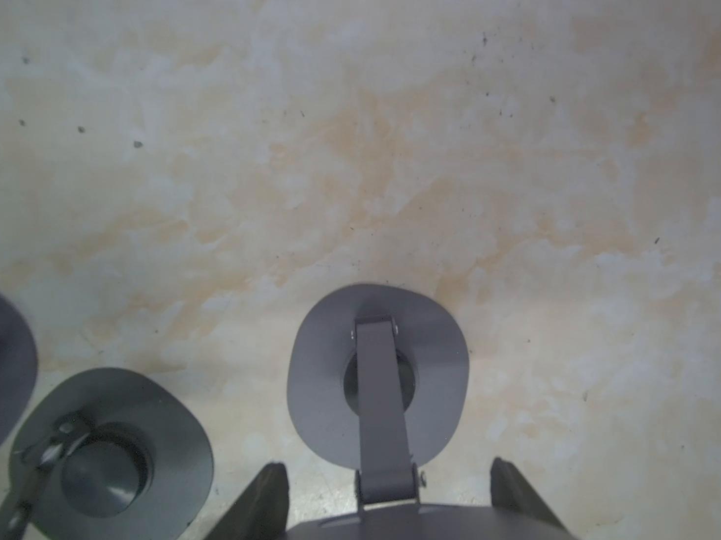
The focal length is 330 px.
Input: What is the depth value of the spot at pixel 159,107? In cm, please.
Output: around 15.2 cm
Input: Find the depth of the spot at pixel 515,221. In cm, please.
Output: around 14.7 cm
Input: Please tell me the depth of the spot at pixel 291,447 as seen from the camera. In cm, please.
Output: around 15.5 cm
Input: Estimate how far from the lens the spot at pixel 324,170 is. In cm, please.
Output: around 15.0 cm
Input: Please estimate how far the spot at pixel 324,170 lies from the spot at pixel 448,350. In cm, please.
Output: around 9.5 cm
